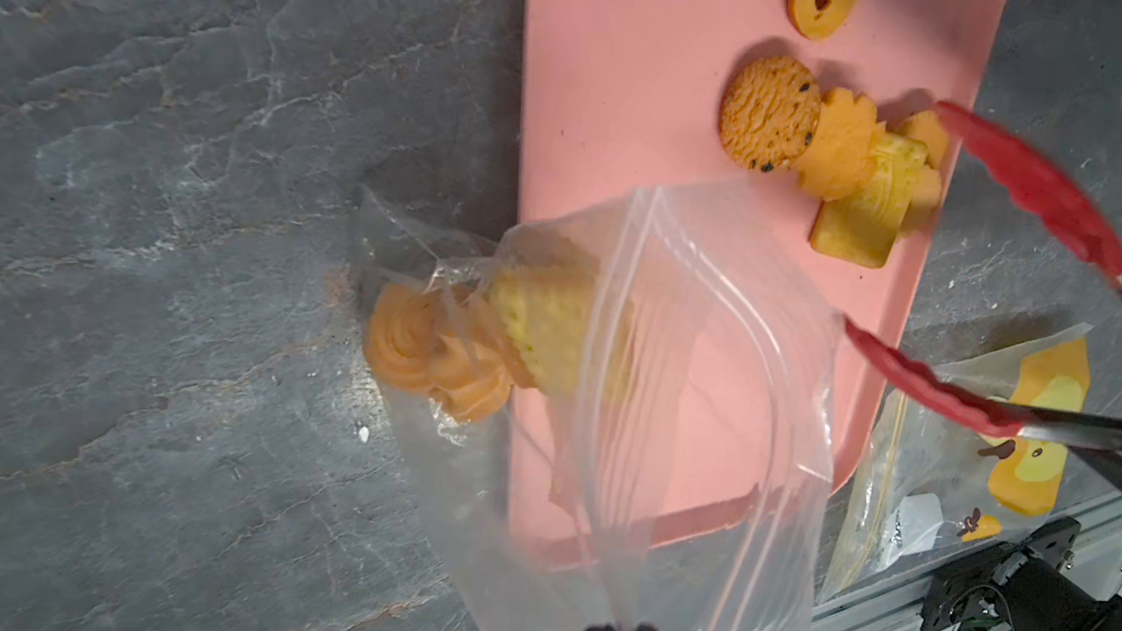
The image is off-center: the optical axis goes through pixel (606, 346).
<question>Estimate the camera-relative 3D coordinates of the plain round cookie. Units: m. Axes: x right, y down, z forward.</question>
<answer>[0.062, -0.088, 0.227]</answer>
